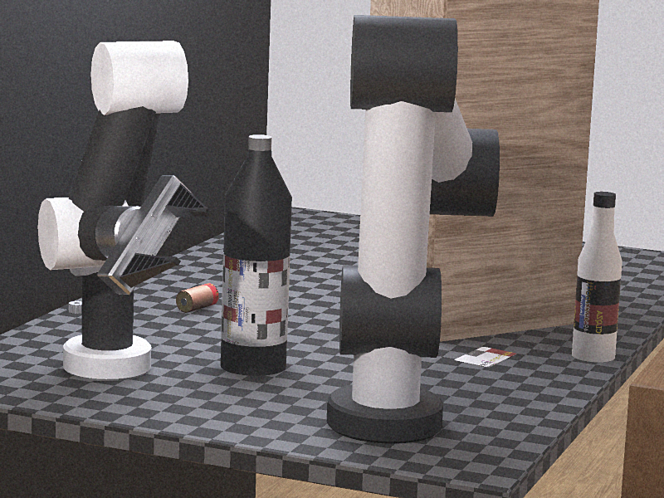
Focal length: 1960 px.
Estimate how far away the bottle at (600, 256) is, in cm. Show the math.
Actual span ≈ 23.6 cm
Edges: (593, 361), (605, 192)
Apparent span = √((605 - 593)² + (361 - 192)²) = 169 px
Depth = focal length × actual span / apparent span = 1960 × 23.6 / 169 = 273.7 cm
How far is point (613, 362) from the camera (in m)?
2.703
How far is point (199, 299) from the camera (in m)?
2.869
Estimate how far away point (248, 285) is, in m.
2.548
